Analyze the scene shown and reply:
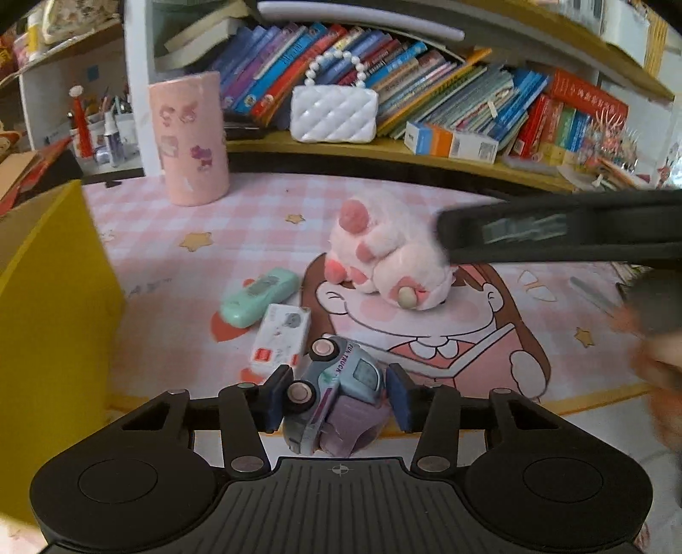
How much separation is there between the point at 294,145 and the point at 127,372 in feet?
1.244

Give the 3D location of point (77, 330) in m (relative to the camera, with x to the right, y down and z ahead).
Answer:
(-0.171, 0.023, 0.152)

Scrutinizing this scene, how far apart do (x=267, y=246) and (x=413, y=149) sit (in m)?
0.284

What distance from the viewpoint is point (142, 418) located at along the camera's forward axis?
0.073m

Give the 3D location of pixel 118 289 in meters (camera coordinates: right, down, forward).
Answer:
(-0.198, -0.005, 0.231)

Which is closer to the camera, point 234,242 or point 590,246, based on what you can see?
point 590,246

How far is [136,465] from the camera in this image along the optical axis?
0.171 feet

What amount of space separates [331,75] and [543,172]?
40.8 cm

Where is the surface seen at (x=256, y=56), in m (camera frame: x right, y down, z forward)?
(-0.139, -0.384, 0.394)

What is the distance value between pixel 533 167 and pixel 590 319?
339mm

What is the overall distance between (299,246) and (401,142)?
0.964 feet

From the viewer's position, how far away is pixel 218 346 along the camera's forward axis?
22.1cm

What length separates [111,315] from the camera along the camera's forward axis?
0.210 metres

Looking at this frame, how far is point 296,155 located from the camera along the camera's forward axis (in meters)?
0.457

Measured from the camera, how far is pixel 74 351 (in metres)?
0.143

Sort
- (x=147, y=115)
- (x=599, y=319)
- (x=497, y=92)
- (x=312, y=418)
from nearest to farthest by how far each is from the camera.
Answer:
(x=312, y=418) < (x=599, y=319) < (x=147, y=115) < (x=497, y=92)

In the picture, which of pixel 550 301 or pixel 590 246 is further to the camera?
pixel 550 301

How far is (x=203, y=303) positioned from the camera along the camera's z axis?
0.249 m

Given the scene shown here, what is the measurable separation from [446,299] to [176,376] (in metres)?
0.230

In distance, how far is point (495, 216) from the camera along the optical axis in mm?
88

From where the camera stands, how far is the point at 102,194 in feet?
1.317

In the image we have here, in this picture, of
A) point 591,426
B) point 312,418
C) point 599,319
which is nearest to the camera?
point 312,418

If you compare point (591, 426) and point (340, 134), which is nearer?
point (591, 426)
